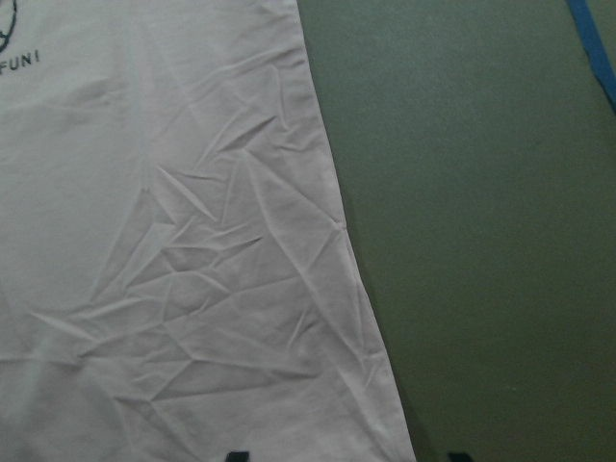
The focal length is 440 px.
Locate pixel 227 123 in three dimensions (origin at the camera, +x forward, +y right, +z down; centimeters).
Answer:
(27.6, -5.1, -6.6)

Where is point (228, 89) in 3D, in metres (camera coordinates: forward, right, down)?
(0.281, -0.051, -0.089)

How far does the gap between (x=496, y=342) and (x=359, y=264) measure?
78 millimetres

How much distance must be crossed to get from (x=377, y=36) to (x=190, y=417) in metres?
0.245

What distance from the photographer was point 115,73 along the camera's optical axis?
0.299 meters

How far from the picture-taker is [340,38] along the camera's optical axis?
0.274 meters

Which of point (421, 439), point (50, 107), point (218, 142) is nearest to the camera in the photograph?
point (421, 439)

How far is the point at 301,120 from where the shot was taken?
0.875ft

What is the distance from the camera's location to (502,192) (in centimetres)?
23.6

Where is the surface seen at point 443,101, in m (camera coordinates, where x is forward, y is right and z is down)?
(0.253, 0.076, -0.073)

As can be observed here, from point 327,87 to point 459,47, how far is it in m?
0.079

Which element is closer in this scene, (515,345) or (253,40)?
(515,345)

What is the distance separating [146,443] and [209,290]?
0.088 meters

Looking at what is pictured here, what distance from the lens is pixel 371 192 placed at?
249mm

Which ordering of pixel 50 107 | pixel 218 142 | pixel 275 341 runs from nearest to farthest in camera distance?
pixel 275 341 < pixel 218 142 < pixel 50 107

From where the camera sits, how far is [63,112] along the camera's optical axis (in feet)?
0.983

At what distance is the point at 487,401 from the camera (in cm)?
21.6

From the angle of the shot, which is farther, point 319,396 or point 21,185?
point 21,185

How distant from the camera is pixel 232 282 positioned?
9.97 inches

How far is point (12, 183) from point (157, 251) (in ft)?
0.392

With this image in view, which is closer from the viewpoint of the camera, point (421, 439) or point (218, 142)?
point (421, 439)

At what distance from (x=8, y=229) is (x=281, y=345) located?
0.197 m

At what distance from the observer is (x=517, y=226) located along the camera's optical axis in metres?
0.231
